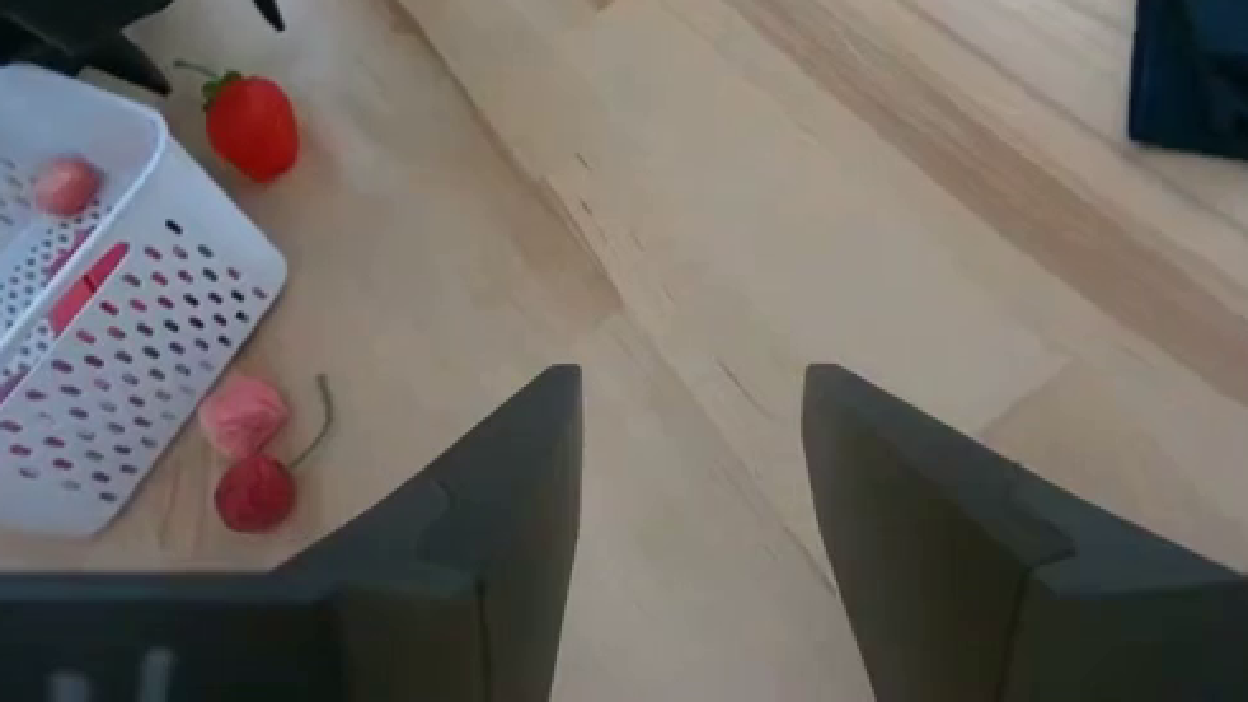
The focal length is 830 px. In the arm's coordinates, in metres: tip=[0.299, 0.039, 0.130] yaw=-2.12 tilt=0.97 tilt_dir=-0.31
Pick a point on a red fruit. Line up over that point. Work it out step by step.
Red fruit: at (257, 484)
Where the gripper would land: (839, 589)
Error right in the picture ≈ -0.186 m
Error up in the picture ≈ 0.040 m
Picture right, in the arm's axes = (cos(yaw), sin(yaw)) = (cos(-2.12), sin(-2.12)) = (-0.522, -0.853)
Picture up, in the arm's axes = (-sin(yaw), cos(yaw)) = (0.853, -0.522)
Move = error right × picture right + error up × picture up = -0.186 × (-0.522, -0.853) + 0.040 × (0.853, -0.522) = (0.131, 0.138) m
Target = tip + move = (0.299, 0.039) + (0.131, 0.138) = (0.430, 0.177) m
Distance to move = √(0.131² + 0.138²) = 0.190 m
Lined up to begin with (within 0.02 m)? 0.190 ≥ 0.02, so no
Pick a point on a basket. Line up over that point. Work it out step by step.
Basket: at (3, 418)
Where the gripper would land: (839, 589)
Error right in the picture ≈ -0.246 m
Error up in the picture ≈ 0.052 m
Picture right, in the arm's axes = (cos(yaw), sin(yaw)) = (cos(-2.12), sin(-2.12)) = (-0.522, -0.853)
Picture up, in the arm's axes = (-sin(yaw), cos(yaw)) = (0.853, -0.522)
Move = error right × picture right + error up × picture up = -0.246 × (-0.522, -0.853) + 0.052 × (0.853, -0.522) = (0.173, 0.183) m
Target = tip + move = (0.299, 0.039) + (0.173, 0.183) = (0.472, 0.222) m
Distance to move = √(0.173² + 0.183²) = 0.252 m
Lined up to begin with (within 0.02 m)? 0.252 ≥ 0.02, so no
